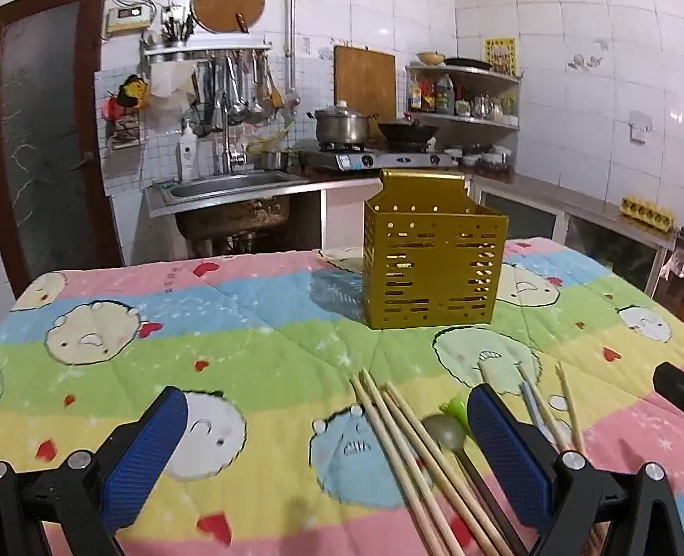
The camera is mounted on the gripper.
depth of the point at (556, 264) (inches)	21
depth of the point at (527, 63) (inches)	64
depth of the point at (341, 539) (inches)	6
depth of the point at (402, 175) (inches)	15
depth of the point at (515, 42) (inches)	64
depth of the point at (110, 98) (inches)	42
